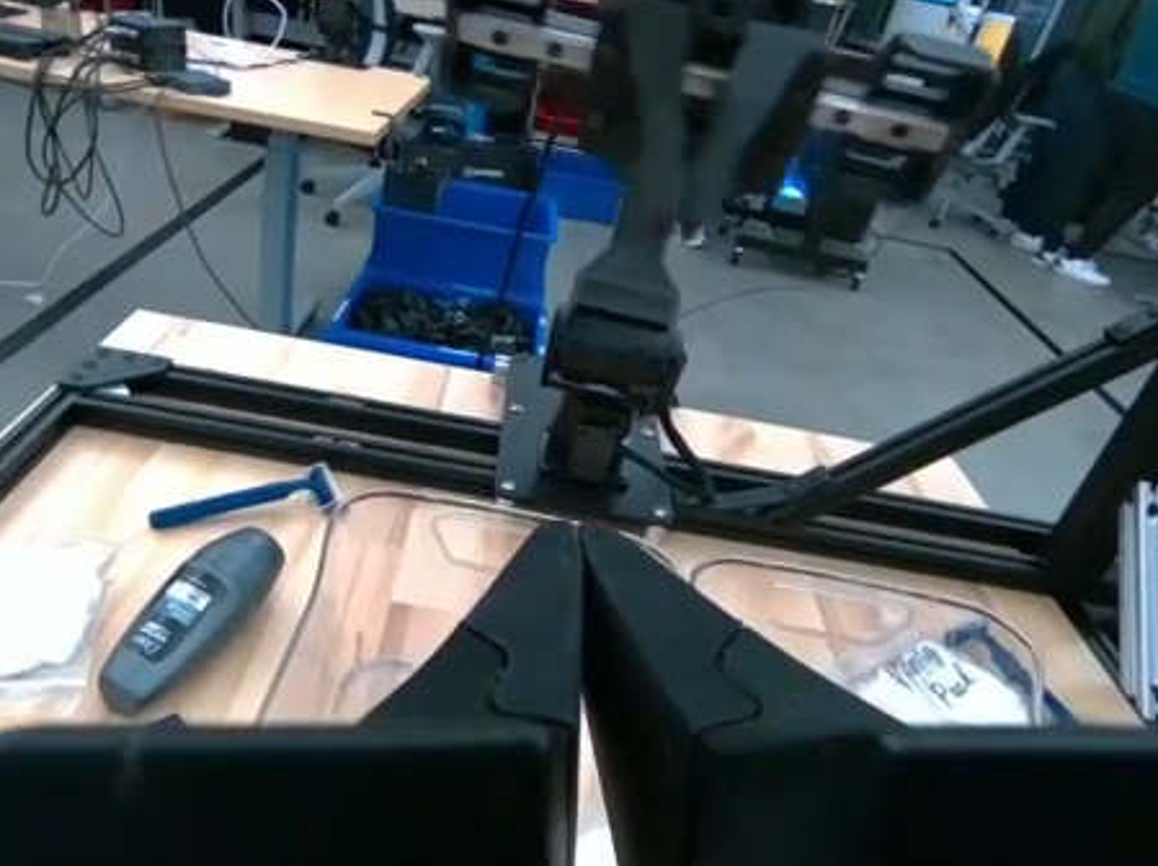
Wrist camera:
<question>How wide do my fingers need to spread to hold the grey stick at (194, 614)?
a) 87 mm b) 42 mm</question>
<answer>b</answer>
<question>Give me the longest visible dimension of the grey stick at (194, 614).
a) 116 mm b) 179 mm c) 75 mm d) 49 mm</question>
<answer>a</answer>
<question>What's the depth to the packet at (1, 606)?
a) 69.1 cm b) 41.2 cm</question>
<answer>b</answer>
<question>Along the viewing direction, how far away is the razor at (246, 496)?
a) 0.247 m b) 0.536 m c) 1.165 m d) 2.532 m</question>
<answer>b</answer>
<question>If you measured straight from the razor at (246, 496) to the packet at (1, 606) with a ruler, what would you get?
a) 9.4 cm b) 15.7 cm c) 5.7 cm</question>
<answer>b</answer>
